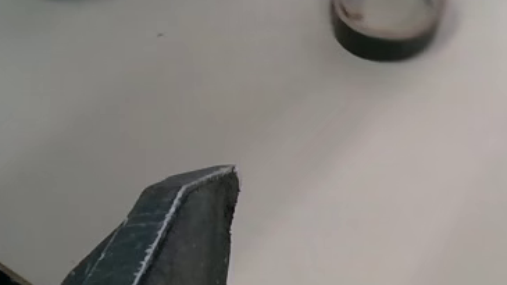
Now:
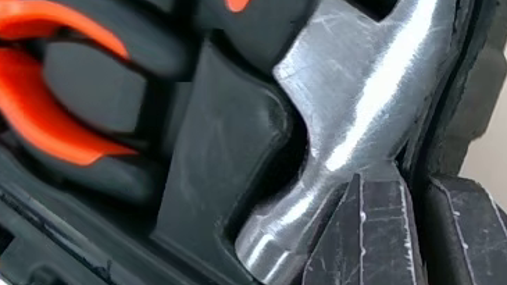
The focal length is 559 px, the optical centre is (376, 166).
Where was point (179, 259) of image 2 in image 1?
out of view
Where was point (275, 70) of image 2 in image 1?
out of view
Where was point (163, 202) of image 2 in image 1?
out of view
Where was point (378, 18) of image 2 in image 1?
out of view
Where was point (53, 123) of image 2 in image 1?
out of view
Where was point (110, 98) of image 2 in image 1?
out of view
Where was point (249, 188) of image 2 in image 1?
out of view
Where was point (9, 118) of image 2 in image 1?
out of view
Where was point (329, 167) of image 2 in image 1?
out of view
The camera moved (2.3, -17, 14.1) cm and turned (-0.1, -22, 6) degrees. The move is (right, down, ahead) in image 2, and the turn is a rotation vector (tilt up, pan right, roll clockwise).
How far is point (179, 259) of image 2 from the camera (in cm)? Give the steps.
In image 1: out of view, so can't triangulate
Estimated depth: about 10.8 cm
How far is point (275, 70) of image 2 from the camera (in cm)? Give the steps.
In image 1: out of view, so can't triangulate
Estimated depth: about 9.2 cm
